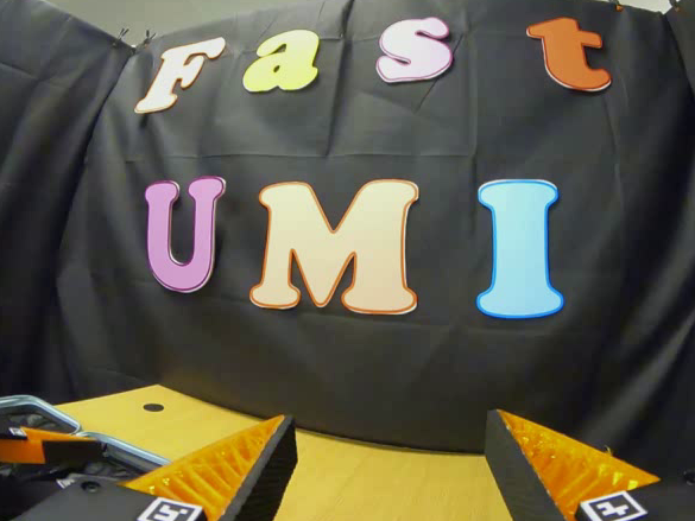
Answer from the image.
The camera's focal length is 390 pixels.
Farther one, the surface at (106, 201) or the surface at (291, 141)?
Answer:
the surface at (106, 201)
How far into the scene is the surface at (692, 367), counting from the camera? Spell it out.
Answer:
fifty-two centimetres
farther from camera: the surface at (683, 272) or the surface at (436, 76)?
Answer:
the surface at (436, 76)
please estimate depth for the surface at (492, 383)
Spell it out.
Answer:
sixty-five centimetres
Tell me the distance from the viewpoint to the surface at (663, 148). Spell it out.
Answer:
fifty-six centimetres
